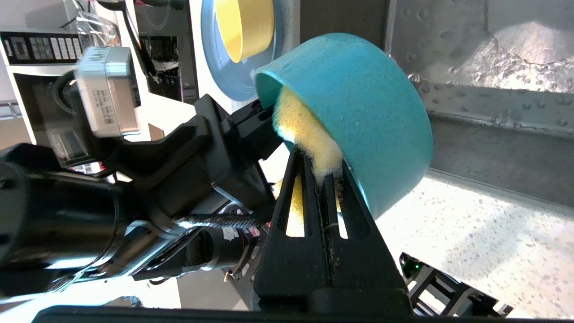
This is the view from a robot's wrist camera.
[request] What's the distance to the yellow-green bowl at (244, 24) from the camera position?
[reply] About 331 mm from the camera.
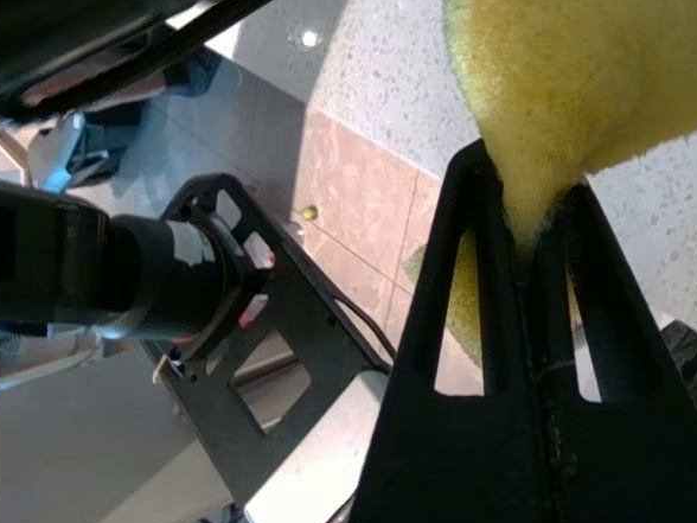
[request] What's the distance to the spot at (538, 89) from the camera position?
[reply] About 97 mm from the camera.
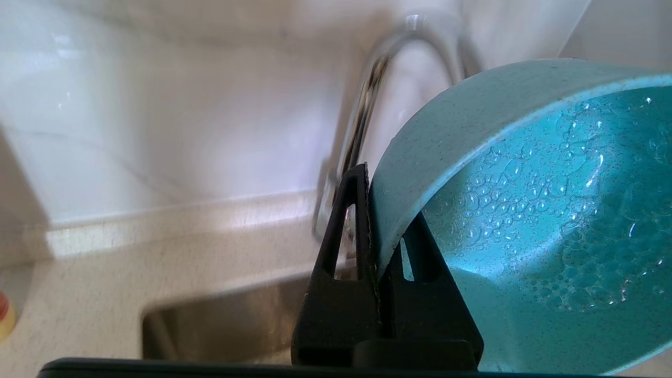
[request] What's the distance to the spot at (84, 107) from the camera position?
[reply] About 341 mm from the camera.
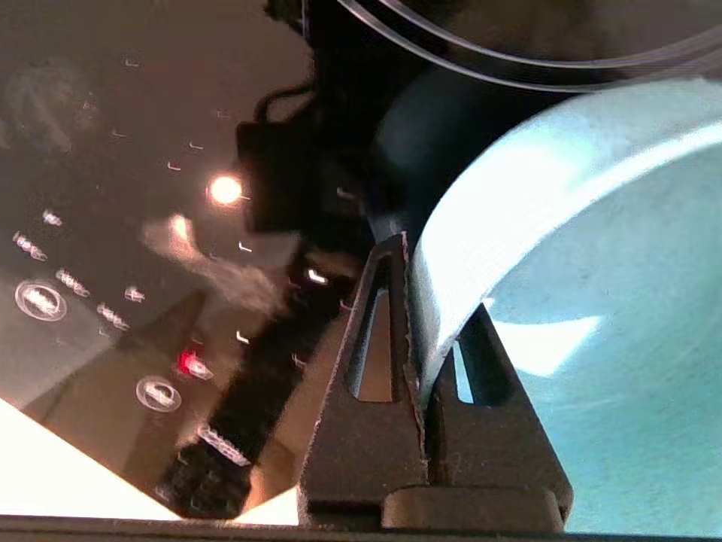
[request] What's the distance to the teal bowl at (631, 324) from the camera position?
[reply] About 155 mm from the camera.
